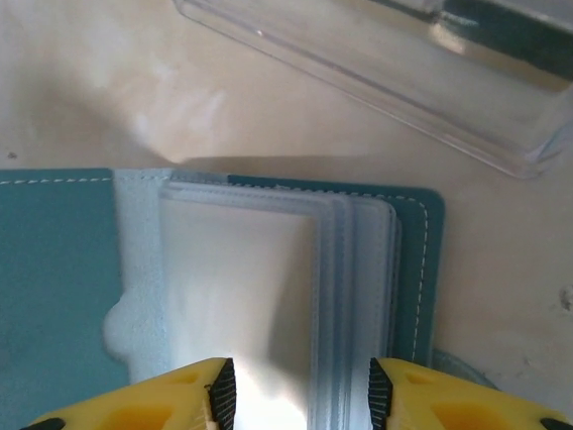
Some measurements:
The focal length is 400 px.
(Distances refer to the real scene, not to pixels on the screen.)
Question: Distance of the point at (257, 185) relative to the point at (210, 367)? Reply in plain English.
Answer: The 3D distance between the point at (210, 367) and the point at (257, 185) comes to 2.1 inches.

Question: Guess how far the point at (137, 246) is from the lens. Reply in plain English.
Answer: The range from the camera to the point at (137, 246) is 4.8 inches.

Question: ok so the point at (210, 367) and the point at (97, 185), which one is further away from the camera in this shot
Reply in plain English.
Answer: From the camera's viewpoint, the farther of the point at (210, 367) and the point at (97, 185) is the point at (97, 185).

Question: Tell me if the point at (197, 194) is nearer to the camera than 2 inches.
Answer: Nope

Question: For the log: distance between the point at (335, 425) and the point at (137, 246)? Reply in plain English.
Answer: The segment joining the point at (335, 425) and the point at (137, 246) has a length of 3.0 inches.

Question: How distant is the point at (197, 194) from the point at (496, 280)? Reply in plain English.
Answer: The straight-line distance between the point at (496, 280) and the point at (197, 194) is 3.1 inches.

